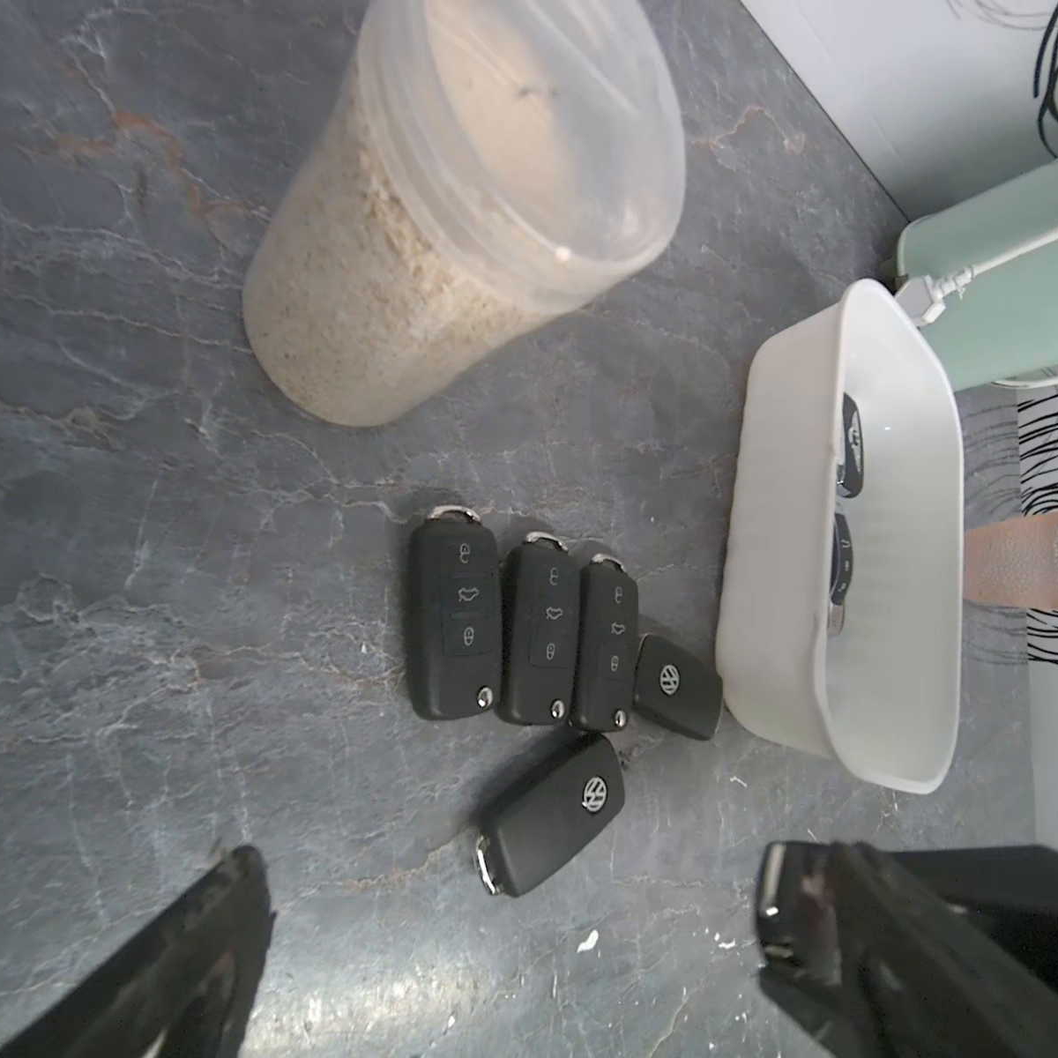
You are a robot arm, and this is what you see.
Please, the length of the black car key at <562, 802>? -> roughly 6.7 cm
In this image, is the black car key at <562, 802> narrower than 7 cm? Yes or no? -> yes
